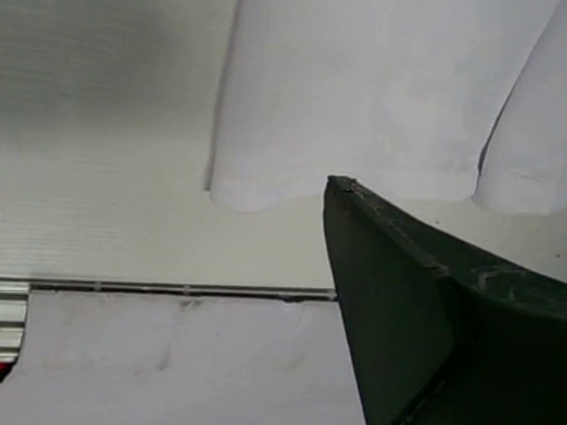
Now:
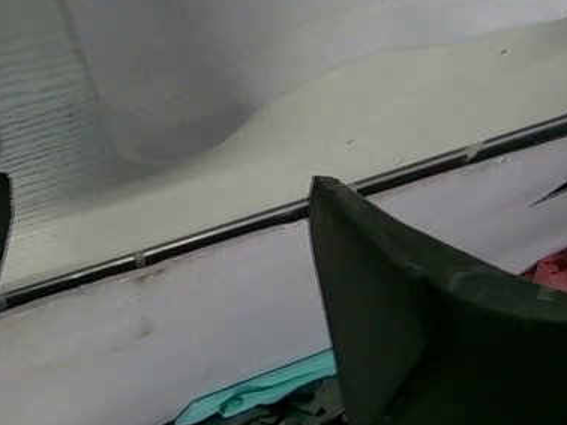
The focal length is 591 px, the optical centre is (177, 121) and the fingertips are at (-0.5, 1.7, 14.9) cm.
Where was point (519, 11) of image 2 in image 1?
[429, 192]
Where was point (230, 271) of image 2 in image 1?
[239, 328]
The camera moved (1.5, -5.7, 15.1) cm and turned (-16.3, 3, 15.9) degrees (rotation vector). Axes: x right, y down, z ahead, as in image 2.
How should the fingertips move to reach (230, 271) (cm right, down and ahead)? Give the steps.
In image 1: (239, 328)
Lens distortion: small
Without the rotation = (239, 328) rotated by (16.3, -3, -15.9) degrees = (234, 134)
Parallax in y = 134 − 271 = -137 px
Pixels from centre = 134 − 121 = 13 px
Depth = (focal length × move down − pixels from centre × move ahead) / parallax = (591 × (-5.7) − 13 × 15.1) / (-137) = (-3368.7 − 196.3) / (-137) = -3565 / (-137) = 26.0 cm
Right of the camera = (x − centre x) × depth / focal length = (230 − 177) × 26.0 / 591 = 2.3 cm
Down from the camera = (y − centre y) × depth / focal length = (271 − 121) × 26.0 / 591 = 6.6 cm
Offset = (right, down, depth) − fingertips = (2.3, 6.6, 26.0) − (-0.5, 1.7, 14.9) = (2.8, 4.9, 11.1) cm
Between the fingers? no
